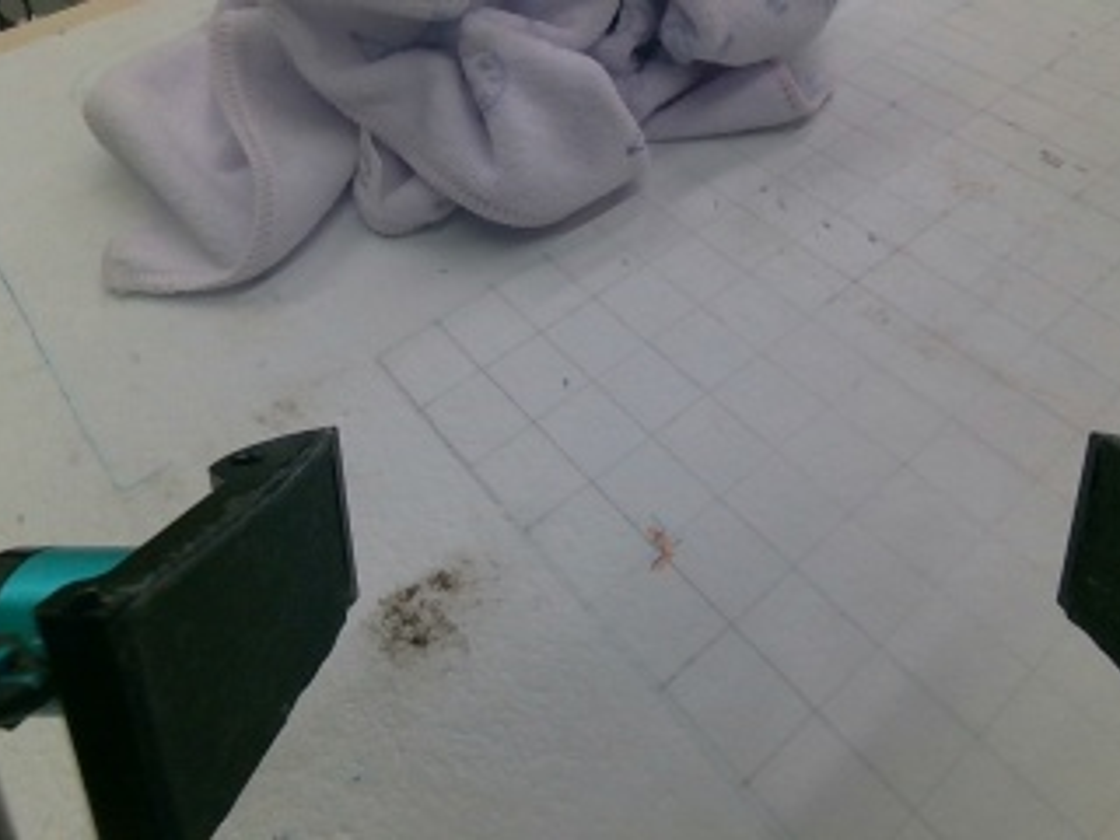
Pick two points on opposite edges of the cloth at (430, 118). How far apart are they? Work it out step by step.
Physical span: about 23.8 cm
Endpoints: (119, 157), (817, 70)
Span in pixels = sqrt((817 - 119)^2 + (157 - 70)^2) = 703 px
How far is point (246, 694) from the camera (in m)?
0.070
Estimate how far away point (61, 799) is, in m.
0.146
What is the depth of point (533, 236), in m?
0.237
